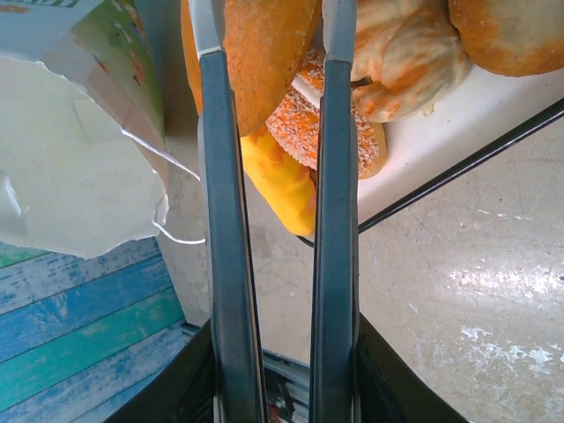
Going by the hand-eye camera, the hand must shift toward the sugar-crusted orange roll @ column 293, row 123 up.
